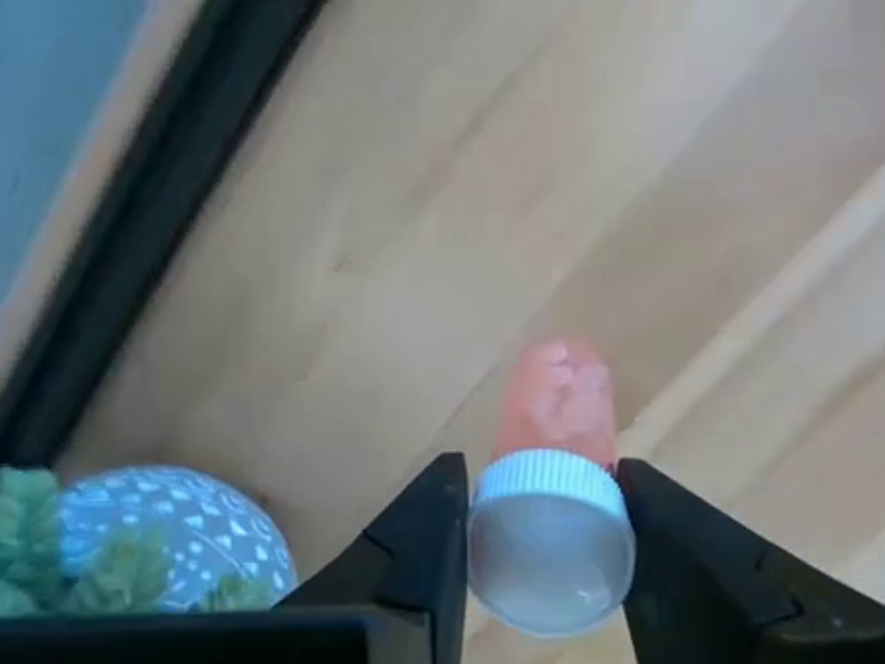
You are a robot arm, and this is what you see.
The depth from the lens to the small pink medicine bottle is 9 cm.
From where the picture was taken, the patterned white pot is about 20 cm away.
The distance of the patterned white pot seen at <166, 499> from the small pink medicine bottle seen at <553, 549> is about 15 cm.
